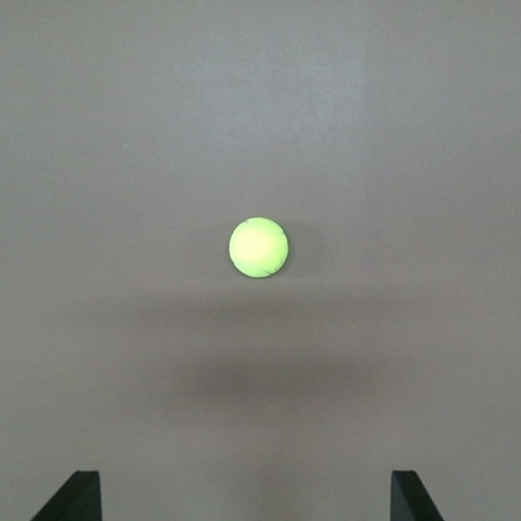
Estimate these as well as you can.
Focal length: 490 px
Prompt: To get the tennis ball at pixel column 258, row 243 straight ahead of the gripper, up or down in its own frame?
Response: up

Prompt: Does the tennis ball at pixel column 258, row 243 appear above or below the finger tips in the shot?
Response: above

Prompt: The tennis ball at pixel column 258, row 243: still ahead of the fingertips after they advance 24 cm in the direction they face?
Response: yes

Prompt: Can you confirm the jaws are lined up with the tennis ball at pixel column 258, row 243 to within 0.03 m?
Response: no

